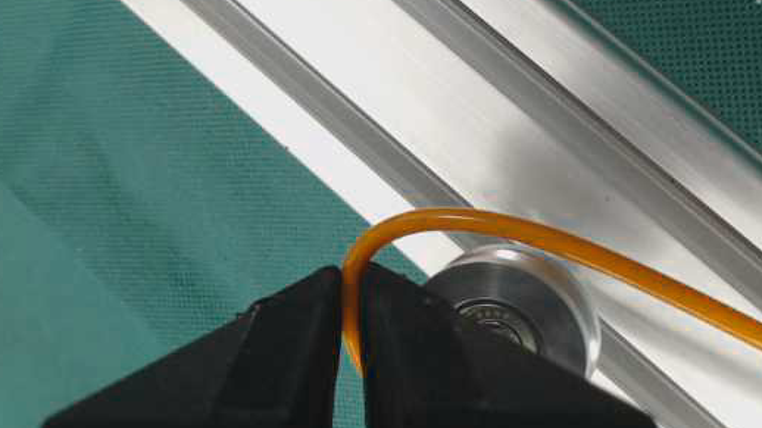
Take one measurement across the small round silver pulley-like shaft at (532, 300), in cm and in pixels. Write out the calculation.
Actual size ≈ 2.9 cm
Opposite edges: (451, 263), (600, 332)
Size in pixels = √((600 - 451)² + (332 - 263)²) = 164 px
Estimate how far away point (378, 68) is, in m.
0.20
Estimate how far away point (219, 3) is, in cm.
21.2
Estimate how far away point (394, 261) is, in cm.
23.0
